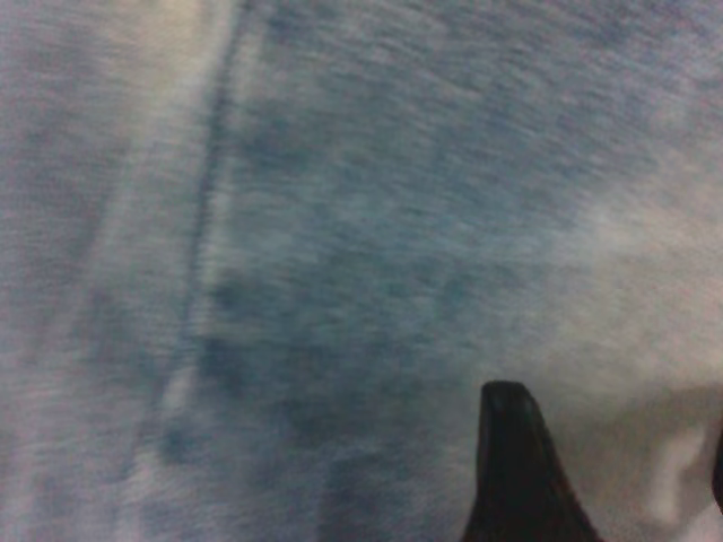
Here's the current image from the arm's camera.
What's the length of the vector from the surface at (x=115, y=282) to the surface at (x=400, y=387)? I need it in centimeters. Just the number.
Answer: 6.4
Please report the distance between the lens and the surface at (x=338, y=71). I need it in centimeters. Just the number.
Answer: 15.4
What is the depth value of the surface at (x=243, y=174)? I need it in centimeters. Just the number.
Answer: 15.0
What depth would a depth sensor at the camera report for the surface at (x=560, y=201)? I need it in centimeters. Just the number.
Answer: 15.5
